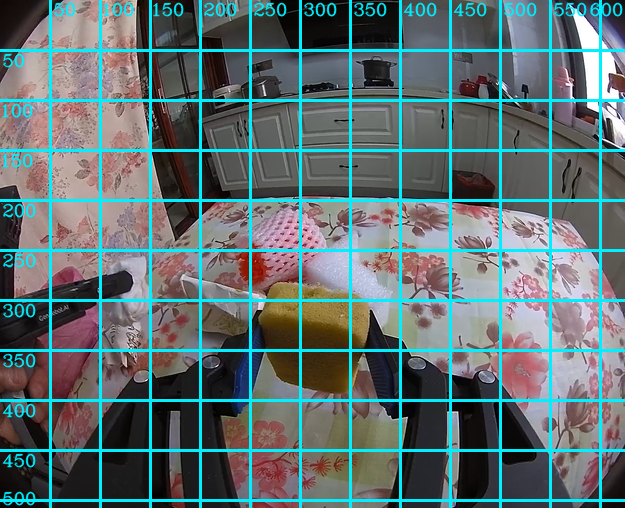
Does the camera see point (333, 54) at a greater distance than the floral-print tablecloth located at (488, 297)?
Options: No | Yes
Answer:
Yes
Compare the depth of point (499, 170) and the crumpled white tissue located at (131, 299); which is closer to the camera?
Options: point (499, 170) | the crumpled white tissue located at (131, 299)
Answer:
the crumpled white tissue located at (131, 299)
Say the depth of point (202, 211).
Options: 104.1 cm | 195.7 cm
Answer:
195.7 cm
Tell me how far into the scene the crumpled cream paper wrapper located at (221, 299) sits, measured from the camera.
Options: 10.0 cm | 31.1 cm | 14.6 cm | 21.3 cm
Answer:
21.3 cm
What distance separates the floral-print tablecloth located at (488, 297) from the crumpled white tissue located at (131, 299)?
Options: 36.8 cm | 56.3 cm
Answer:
36.8 cm
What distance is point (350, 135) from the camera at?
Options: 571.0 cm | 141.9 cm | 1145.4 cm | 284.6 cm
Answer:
141.9 cm
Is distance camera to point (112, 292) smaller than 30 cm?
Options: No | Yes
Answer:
Yes
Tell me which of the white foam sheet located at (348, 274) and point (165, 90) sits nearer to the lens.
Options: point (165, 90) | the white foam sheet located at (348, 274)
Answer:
the white foam sheet located at (348, 274)
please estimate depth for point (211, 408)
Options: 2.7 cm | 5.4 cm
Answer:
5.4 cm
